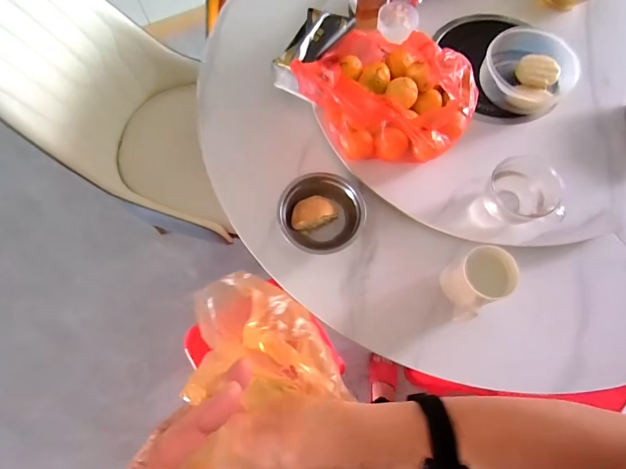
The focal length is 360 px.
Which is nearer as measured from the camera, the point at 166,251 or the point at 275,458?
the point at 275,458

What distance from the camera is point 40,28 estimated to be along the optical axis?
82.8 cm

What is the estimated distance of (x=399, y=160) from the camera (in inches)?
24.84

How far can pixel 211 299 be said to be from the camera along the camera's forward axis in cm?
33.7

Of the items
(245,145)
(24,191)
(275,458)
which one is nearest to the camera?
(275,458)

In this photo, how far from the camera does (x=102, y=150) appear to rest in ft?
3.331

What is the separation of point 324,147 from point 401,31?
0.286 m

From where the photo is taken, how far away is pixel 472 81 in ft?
2.139

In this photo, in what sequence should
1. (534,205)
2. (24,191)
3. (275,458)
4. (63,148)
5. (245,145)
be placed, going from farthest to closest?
(24,191), (63,148), (245,145), (534,205), (275,458)

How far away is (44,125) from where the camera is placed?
0.883m

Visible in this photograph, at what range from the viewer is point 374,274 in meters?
0.630

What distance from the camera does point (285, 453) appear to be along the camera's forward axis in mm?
314

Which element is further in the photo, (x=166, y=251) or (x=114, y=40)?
(x=166, y=251)

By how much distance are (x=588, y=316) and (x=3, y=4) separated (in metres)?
1.295

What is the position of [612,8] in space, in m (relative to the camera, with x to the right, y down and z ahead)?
(0.637, -0.481, 0.769)

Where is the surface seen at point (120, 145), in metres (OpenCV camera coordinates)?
(-0.567, -0.263, 1.063)

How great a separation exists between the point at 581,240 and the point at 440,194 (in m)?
0.261

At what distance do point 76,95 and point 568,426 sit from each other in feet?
3.783

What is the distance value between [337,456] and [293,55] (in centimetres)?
61.1

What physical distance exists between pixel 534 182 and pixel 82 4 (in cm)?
108.4

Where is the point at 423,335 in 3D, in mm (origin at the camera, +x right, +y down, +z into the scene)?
(184, 169, 605)

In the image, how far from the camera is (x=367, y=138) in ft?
2.035

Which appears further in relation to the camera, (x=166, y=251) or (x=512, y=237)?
(x=166, y=251)
